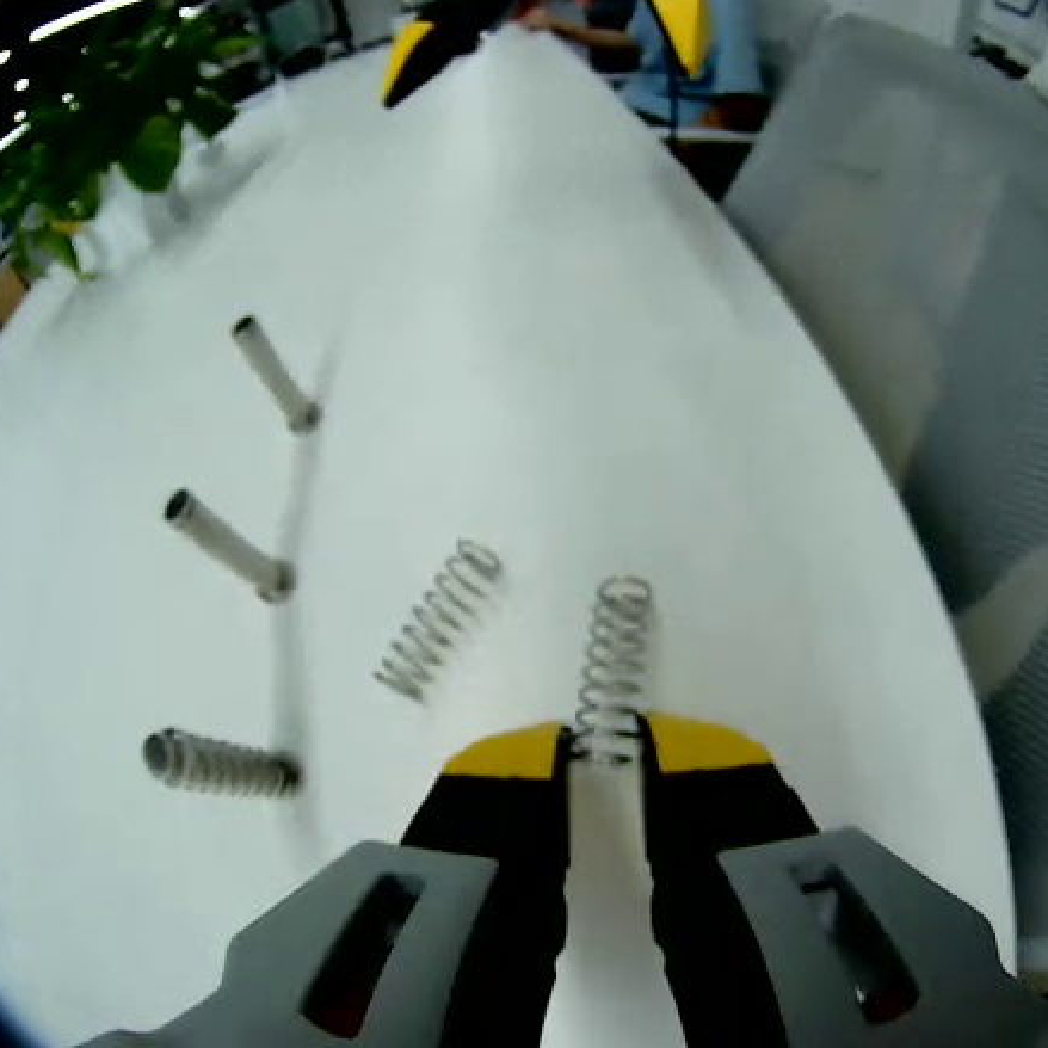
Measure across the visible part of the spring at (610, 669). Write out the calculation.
True size ≈ 1.7 cm
Edge pixels: (584, 666), (641, 673)
Size in the image = √((641 − 584)² + (673 − 666)²) = 57 px
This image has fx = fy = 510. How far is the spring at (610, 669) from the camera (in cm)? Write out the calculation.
Depth = focal length × true size ÷ size in the image = 510 × 1.7 ÷ 57 = 15.2 cm
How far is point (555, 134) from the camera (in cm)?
35.7
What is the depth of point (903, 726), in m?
0.123
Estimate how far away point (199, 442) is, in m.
0.195
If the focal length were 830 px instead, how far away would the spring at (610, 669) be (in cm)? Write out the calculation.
Depth = focal length × true size ÷ size in the image = 830 × 1.7 ÷ 57 = 24.8 cm
